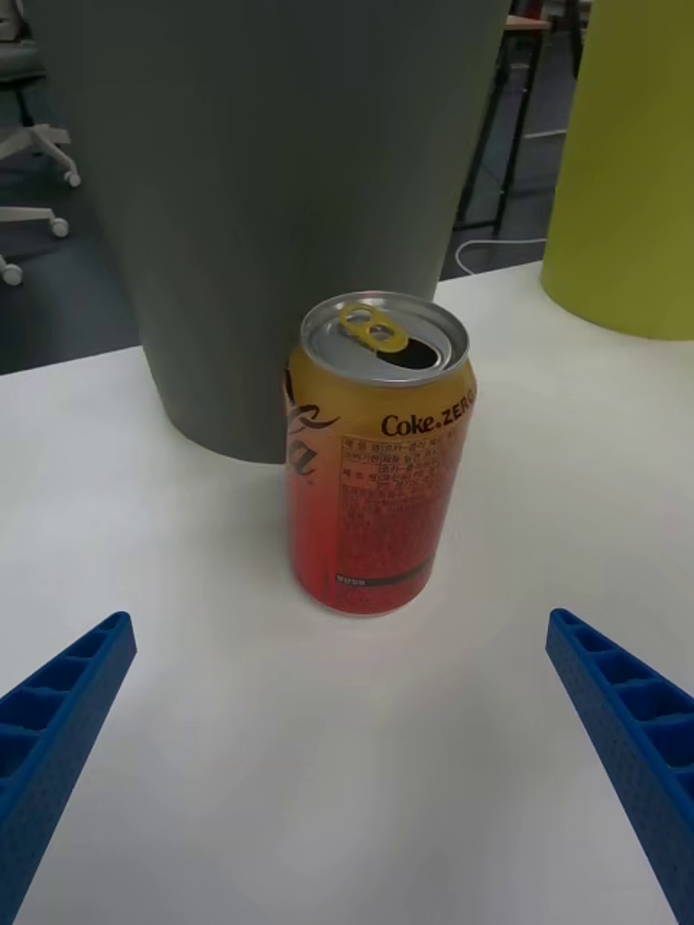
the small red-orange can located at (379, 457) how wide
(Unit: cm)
6.2 centimetres.
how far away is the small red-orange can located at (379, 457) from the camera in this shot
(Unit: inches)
7.1 inches.
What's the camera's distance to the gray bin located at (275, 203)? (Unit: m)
0.212 metres.
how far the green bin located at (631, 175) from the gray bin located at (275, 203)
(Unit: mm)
281 millimetres.
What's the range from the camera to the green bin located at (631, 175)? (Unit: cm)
37.0 centimetres.
